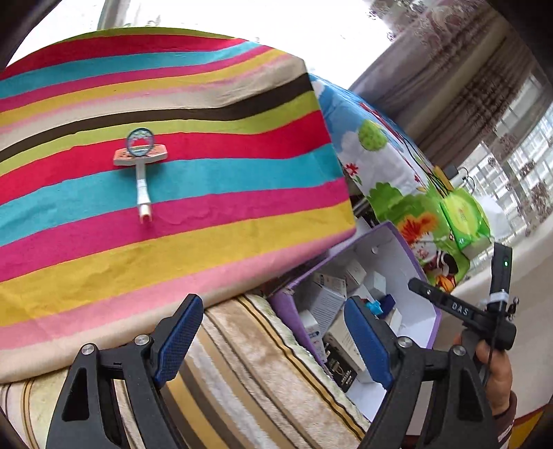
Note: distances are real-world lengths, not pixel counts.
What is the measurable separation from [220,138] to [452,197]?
1.595ft

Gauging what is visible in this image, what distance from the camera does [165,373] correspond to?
0.203 feet

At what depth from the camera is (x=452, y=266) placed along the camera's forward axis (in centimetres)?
33.8

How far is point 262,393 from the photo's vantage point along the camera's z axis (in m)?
0.108

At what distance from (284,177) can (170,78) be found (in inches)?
13.48

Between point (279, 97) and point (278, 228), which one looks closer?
point (278, 228)

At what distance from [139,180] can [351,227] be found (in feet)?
0.993

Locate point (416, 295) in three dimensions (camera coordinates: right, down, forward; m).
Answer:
(0.306, 0.121, 0.369)

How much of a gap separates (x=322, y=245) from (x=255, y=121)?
0.257 meters

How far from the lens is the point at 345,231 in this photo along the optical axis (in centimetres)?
31.1

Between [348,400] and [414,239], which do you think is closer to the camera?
[348,400]

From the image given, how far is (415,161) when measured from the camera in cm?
47.6

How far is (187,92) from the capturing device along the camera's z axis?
32.9 centimetres

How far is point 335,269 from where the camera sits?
1.229 ft

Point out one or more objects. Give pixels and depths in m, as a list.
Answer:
- striped cloth [173, 242]: 0.189 m

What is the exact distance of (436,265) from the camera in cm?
36.5

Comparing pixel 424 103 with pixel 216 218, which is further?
pixel 424 103

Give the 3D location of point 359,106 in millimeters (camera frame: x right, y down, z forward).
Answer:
(261, -396, 510)
